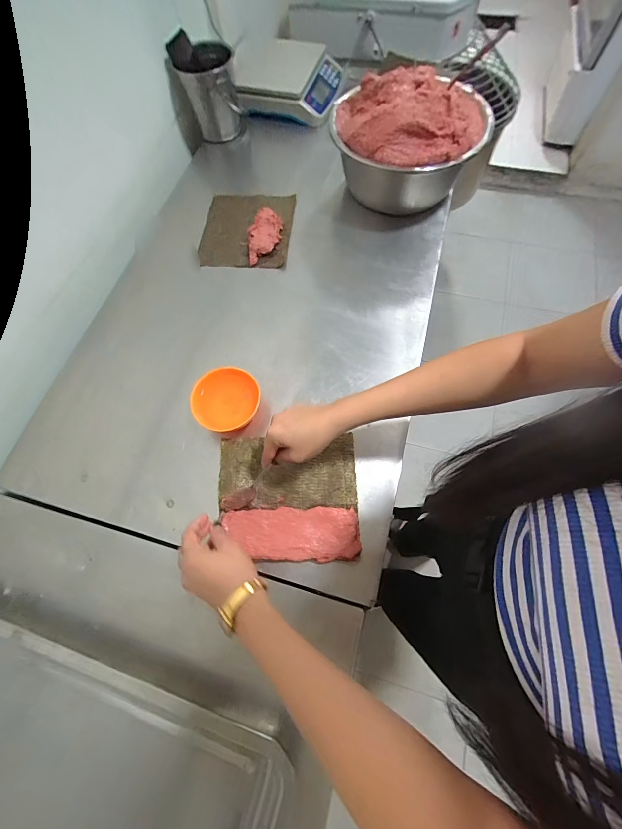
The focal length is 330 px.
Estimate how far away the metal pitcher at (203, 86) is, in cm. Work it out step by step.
Edge pixels: (181, 28), (229, 142)
Actual size ≈ 28.3 cm
Size in the image = sqrt((229 - 181)^2 + (142 - 28)^2) = 124 px
Distance = focal length * actual size / size in the image = 330 * 28.3 / 124 = 75.3 cm
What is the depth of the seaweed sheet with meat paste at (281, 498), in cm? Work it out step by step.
Edge pixels: (218, 498), (357, 498)
Actual size ≈ 20.1 cm
Size in the image = 357 - 218 = 139 px
Distance = focal length * actual size / size in the image = 330 * 20.1 / 139 = 47.7 cm
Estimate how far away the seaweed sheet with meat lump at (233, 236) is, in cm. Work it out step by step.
Edge pixels: (202, 231), (291, 231)
Actual size ≈ 17.9 cm
Size in the image = 291 - 202 = 89 px
Distance = focal length * actual size / size in the image = 330 * 17.9 / 89 = 66.4 cm
